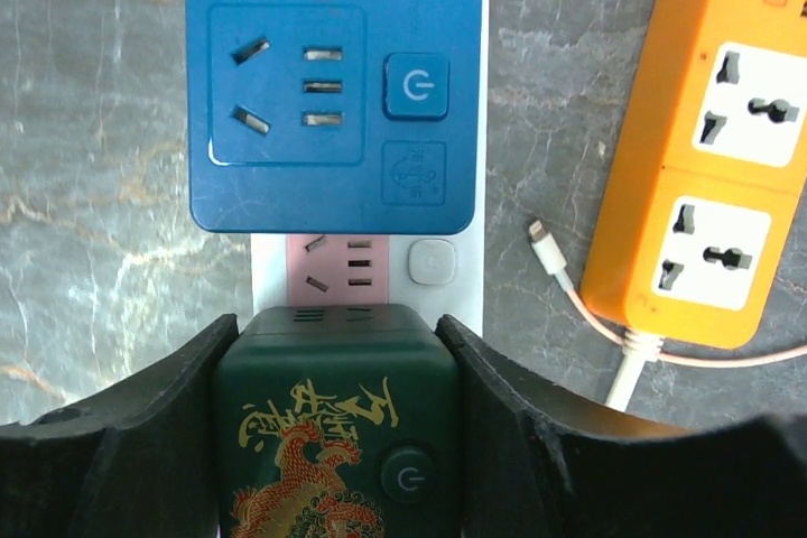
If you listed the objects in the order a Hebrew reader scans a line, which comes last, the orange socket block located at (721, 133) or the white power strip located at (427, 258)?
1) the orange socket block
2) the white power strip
2) the white power strip
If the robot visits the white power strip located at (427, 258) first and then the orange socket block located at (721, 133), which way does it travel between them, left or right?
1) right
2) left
1) right
